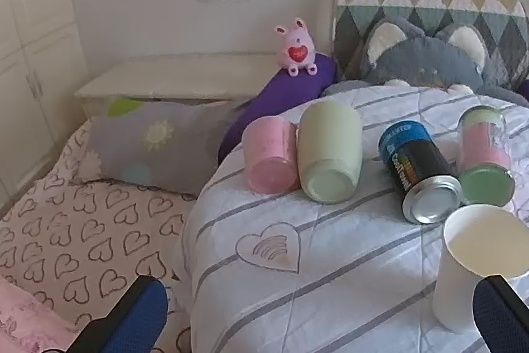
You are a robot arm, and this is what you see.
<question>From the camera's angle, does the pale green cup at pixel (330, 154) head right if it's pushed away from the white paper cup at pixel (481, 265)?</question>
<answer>No</answer>
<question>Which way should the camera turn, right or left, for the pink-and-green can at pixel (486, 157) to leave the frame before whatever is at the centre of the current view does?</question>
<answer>Left</answer>
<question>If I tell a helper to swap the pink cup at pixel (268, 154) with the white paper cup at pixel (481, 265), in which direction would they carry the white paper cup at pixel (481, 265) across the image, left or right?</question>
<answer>Left</answer>
